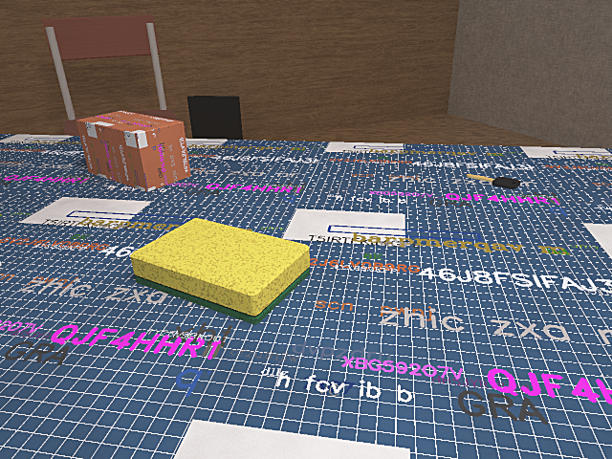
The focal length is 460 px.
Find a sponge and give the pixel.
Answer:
(223, 268)

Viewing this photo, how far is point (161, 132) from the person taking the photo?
52.0 cm

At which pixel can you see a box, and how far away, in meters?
(135, 149), 0.508 meters

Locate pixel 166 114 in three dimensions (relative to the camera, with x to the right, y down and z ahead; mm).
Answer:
(-605, -501, 2000)

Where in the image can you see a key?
(498, 181)

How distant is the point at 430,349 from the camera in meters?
0.28

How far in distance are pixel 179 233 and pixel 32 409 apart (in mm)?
162

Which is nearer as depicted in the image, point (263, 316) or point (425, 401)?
point (425, 401)

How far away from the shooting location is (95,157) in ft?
1.86

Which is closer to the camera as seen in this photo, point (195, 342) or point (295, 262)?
point (195, 342)

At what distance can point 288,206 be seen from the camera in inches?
18.89

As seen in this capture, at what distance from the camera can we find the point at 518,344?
0.28 m

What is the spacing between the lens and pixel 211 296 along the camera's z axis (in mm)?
313

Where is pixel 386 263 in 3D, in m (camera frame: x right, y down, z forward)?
(0.065, 0.027, 0.370)

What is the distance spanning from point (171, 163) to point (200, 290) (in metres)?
0.27

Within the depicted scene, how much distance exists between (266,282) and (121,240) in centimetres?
18.4

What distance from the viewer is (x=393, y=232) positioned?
16.48 inches

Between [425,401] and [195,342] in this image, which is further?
[195,342]

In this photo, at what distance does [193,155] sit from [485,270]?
0.44 m

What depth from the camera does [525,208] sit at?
458mm
